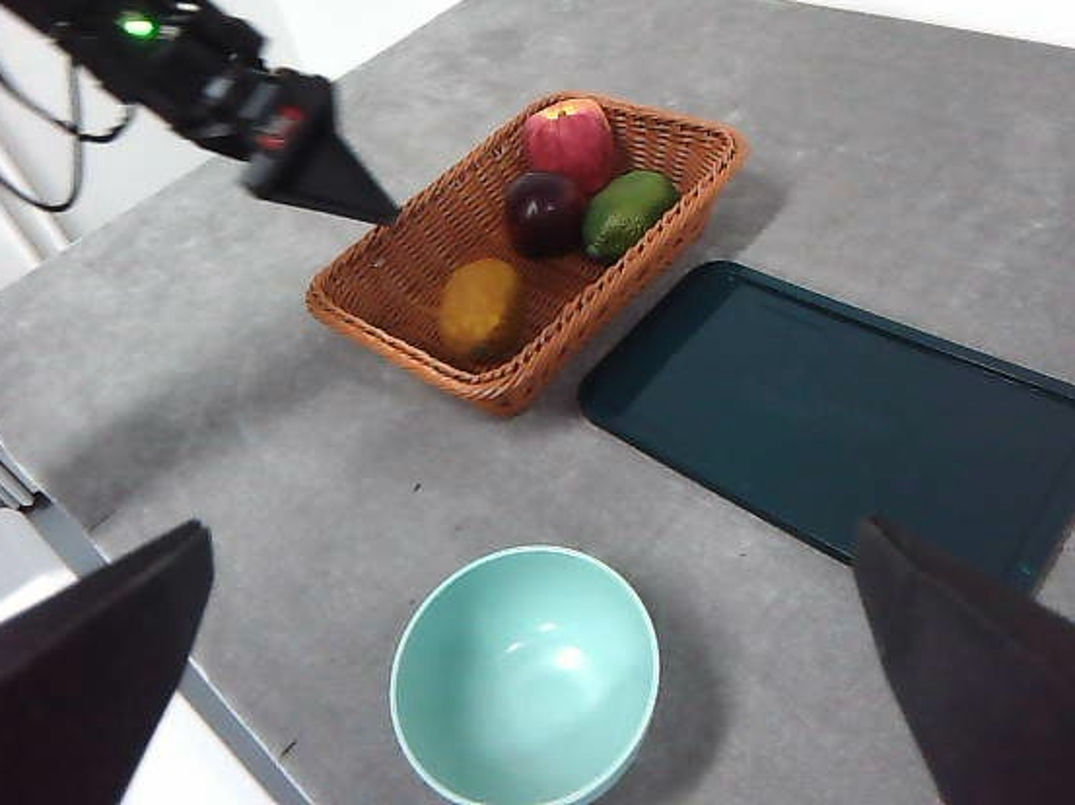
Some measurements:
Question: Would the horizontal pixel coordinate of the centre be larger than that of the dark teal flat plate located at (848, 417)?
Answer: No.

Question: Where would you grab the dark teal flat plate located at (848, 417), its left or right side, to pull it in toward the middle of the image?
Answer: Left.

